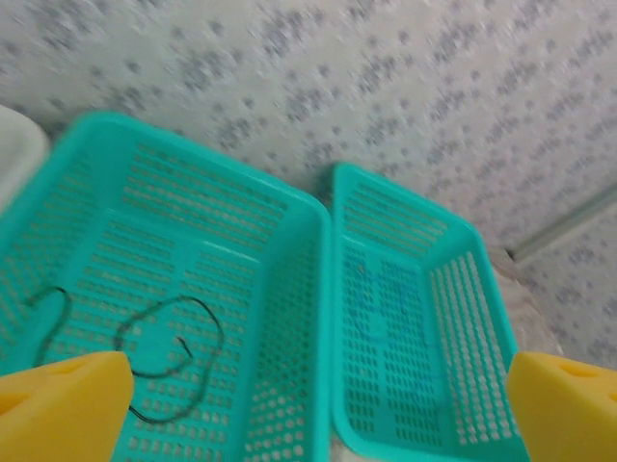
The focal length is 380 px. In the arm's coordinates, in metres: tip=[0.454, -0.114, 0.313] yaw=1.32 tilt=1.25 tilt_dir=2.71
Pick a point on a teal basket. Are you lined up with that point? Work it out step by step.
Teal basket: at (136, 218)
Where the gripper would land if lowered straight down: below the image
Offset right in the image: about -0.079 m
Offset up in the image: about 0.256 m
Image right, in the arm's axes = (cos(yaw), sin(yaw)) = (cos(1.32), sin(1.32)) = (0.248, 0.969)
Image up, in the arm's axes = (-sin(yaw), cos(yaw)) = (-0.969, 0.248)
Move = offset right * image right + offset up * image up = -0.079 * (0.248, 0.969) + 0.256 * (-0.969, 0.248) = (-0.268, -0.013) m
Target = tip + move = (0.454, -0.114) + (-0.268, -0.013) = (0.186, -0.127) m
Length of the move = sqrt((-0.268)^2 + (-0.013)^2) = 0.268 m
Lined up (within 0.02 m)? 0.268 >= 0.02, so no
